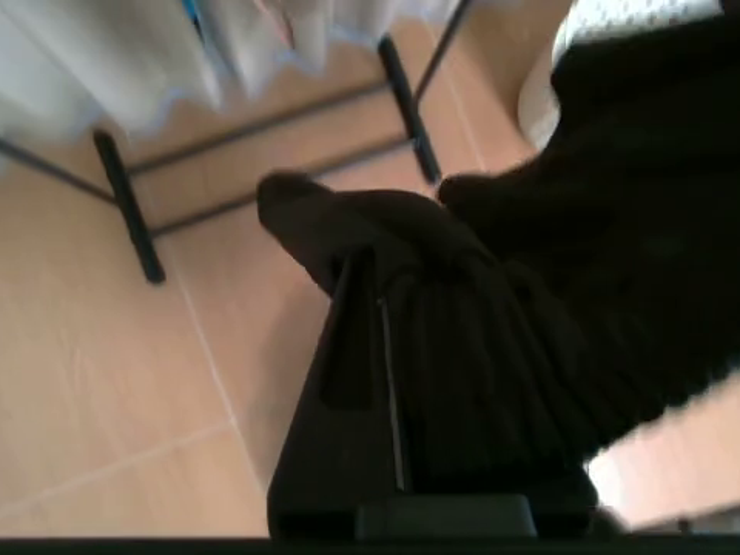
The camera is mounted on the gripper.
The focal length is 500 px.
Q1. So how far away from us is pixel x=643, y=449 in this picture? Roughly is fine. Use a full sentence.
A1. Relative to the camera, pixel x=643, y=449 sits at a depth of 4 ft.

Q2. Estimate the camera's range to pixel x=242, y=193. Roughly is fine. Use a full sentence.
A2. The z-distance from the camera to pixel x=242, y=193 is 4 ft.

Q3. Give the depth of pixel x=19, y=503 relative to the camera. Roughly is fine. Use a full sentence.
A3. Pixel x=19, y=503 is at a depth of 4 ft.

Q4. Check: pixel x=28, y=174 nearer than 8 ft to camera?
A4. yes

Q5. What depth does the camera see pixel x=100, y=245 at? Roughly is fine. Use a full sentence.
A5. Pixel x=100, y=245 appears at a camera distance of 4 ft.

